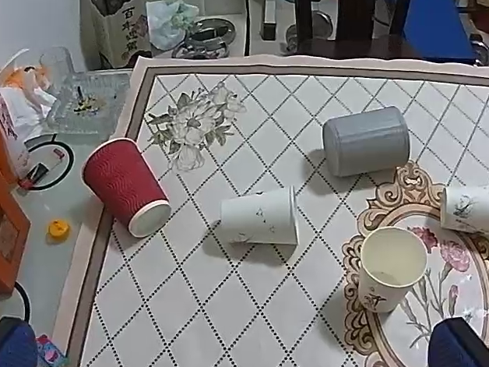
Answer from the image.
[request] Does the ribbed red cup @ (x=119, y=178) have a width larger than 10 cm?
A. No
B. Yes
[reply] A
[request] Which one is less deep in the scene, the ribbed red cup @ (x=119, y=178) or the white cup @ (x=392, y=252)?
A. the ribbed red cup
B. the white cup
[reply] B
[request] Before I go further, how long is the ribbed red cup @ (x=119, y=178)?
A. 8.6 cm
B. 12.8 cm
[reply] B
